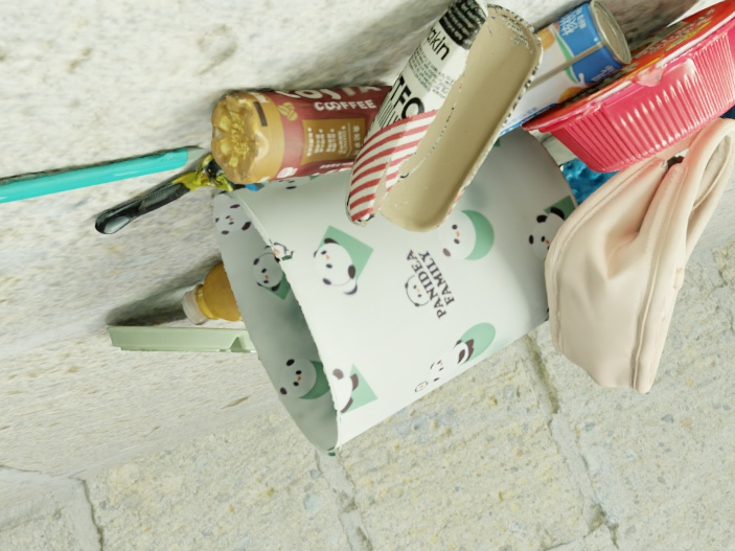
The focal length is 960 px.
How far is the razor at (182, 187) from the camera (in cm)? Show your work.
Edge pixels: (102, 233), (258, 184)
True size parallel to the image plane ≈ 11.9 cm
Size in the image = √((258 - 102)² + (233 - 184)²) = 164 px
Distance = focal length × true size / size in the image = 960 × 11.9 / 164 = 69.7 cm
